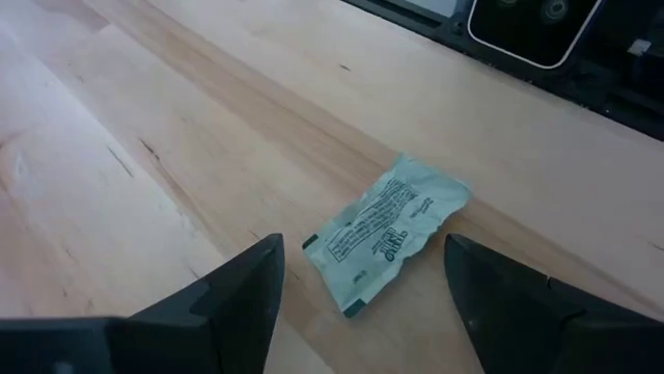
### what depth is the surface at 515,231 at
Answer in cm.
11.3 centimeters

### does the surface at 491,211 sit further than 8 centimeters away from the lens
yes

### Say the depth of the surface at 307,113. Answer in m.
0.150 meters

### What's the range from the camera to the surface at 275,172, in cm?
13.5 centimeters

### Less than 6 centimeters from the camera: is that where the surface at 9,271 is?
no

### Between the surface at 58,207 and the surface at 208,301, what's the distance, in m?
0.115 meters

